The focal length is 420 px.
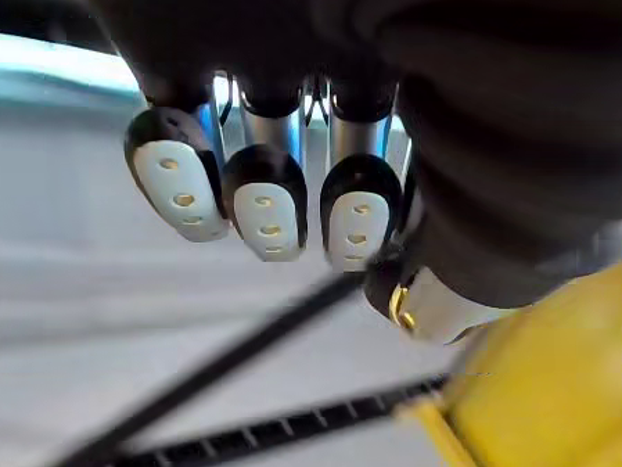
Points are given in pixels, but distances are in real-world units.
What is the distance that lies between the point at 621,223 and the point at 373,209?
2.60 inches

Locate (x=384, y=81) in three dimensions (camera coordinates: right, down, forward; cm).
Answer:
(1.5, -3.1, 8.7)

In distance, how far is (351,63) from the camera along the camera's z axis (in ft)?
0.235

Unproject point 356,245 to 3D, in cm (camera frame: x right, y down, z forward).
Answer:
(1.5, 0.4, 13.5)

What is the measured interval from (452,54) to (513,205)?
0.082 ft

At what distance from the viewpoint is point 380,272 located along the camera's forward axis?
0.142 m

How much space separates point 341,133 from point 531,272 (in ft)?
0.208

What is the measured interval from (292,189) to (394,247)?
0.039 meters

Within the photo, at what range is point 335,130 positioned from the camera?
0.117m

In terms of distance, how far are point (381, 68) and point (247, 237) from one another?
0.222 ft

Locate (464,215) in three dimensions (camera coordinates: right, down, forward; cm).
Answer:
(2.8, -0.3, 7.5)

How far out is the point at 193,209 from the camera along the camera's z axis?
12.1cm

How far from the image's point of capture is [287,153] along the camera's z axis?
12.5 centimetres

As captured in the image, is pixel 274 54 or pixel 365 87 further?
pixel 365 87

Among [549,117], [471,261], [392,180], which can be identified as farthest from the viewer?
[392,180]

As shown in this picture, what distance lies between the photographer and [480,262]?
3.16 inches

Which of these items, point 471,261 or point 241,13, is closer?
point 241,13

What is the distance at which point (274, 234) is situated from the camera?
13.0 cm

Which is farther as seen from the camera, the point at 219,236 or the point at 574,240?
the point at 219,236

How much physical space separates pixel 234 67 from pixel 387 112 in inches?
1.83

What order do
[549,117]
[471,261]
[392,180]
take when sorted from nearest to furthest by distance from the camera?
1. [549,117]
2. [471,261]
3. [392,180]

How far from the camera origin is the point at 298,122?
13.4cm

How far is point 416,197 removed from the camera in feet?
0.363
